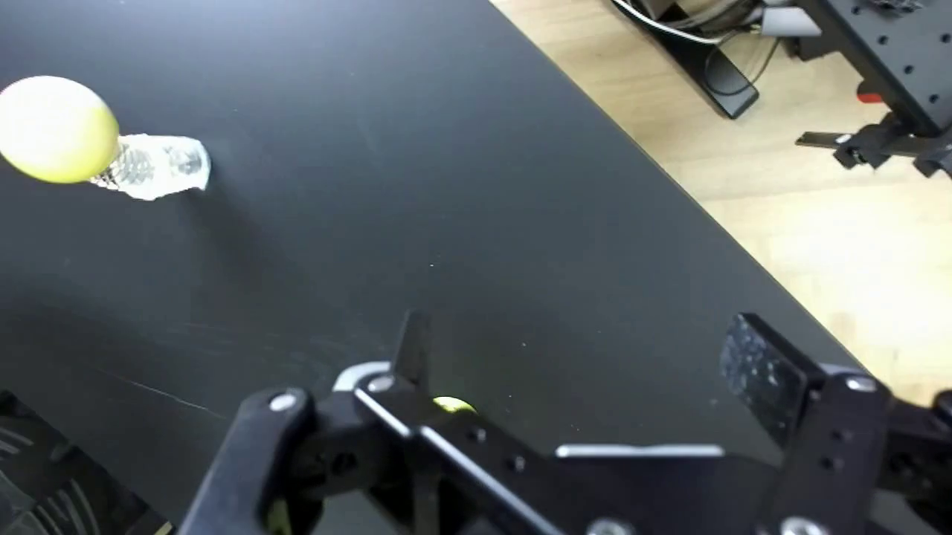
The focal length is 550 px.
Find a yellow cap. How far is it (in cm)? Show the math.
Pixel: (57, 121)
Edges: (59, 77), (59, 182)
Span in the image = 182 - 77 = 105 px
Physical span ≈ 7.0 cm
Depth = focal length * physical span / span in the image = 550 * 7.0 / 105 = 36.7 cm
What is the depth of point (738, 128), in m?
1.177
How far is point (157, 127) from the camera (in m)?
0.537
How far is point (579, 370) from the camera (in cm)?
54.7
